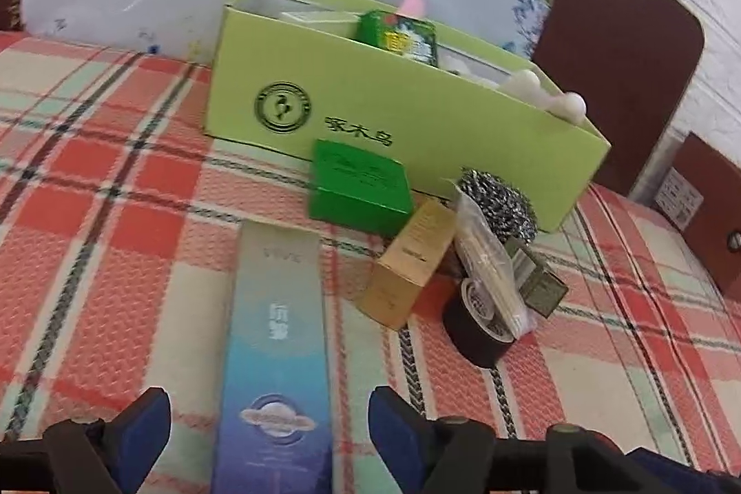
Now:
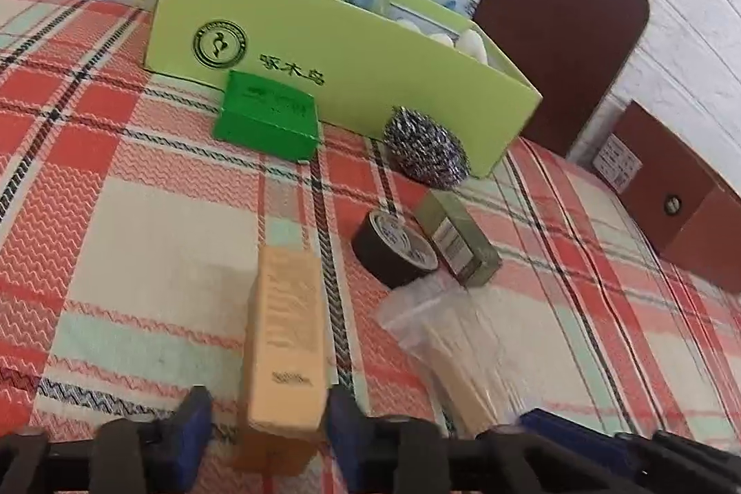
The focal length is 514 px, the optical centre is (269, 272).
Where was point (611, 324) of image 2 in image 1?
[680, 378]
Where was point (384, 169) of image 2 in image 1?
hidden
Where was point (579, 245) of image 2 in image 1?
[647, 295]
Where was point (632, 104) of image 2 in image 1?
[690, 135]
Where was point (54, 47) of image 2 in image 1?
[108, 112]
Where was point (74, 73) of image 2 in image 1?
[132, 142]
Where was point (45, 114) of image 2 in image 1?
[104, 190]
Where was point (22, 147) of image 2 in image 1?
[82, 229]
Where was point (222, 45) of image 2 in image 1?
[286, 108]
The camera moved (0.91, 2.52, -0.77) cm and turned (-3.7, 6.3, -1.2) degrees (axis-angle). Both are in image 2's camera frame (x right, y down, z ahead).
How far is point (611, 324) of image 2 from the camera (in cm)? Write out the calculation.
Match in image 1: (680, 378)
Lens distortion: too large to triangulate
Estimated depth ≈ 31.9 cm
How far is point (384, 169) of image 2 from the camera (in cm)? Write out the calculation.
Match in image 1: hidden, so can't triangulate
Estimated depth ≈ 33.4 cm
